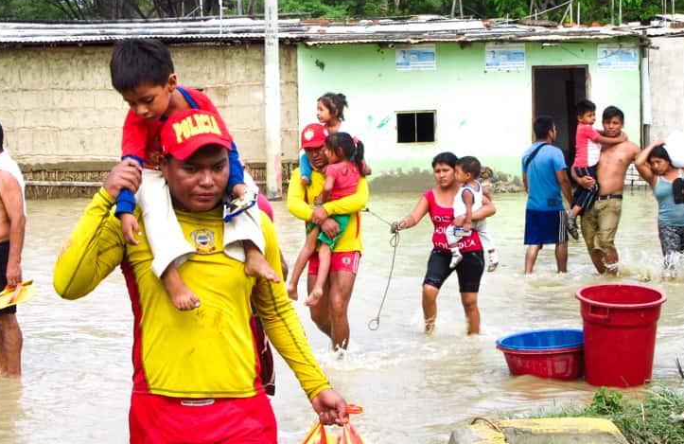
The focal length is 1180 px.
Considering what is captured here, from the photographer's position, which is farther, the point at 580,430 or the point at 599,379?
the point at 599,379

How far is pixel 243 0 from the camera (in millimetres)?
37872

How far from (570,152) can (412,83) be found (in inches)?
217

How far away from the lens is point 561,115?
29225 millimetres

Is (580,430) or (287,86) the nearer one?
(580,430)

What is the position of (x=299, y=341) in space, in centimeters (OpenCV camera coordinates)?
(-13, 37, 365)

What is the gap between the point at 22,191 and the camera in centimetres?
770

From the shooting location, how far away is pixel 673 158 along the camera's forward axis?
444 inches

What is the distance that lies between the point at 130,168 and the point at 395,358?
539 centimetres

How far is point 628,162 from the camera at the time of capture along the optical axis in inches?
468

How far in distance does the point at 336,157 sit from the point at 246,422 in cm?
447

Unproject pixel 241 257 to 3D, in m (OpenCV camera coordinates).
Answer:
(-0.30, 0.11, 3.48)

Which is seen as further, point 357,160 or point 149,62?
point 357,160

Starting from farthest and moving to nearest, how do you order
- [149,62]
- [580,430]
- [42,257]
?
[42,257] → [580,430] → [149,62]

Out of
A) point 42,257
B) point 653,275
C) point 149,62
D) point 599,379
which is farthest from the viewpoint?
point 42,257

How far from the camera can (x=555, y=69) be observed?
85.3ft

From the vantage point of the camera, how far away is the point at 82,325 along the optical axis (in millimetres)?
9991

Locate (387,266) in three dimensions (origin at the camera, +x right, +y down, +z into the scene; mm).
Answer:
(517, 508, 13526)

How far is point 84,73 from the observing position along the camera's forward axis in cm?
2324

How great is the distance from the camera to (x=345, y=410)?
3.52 meters

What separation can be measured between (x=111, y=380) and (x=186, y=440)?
480 centimetres

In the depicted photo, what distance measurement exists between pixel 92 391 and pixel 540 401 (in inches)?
113

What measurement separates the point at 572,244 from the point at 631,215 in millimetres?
3688
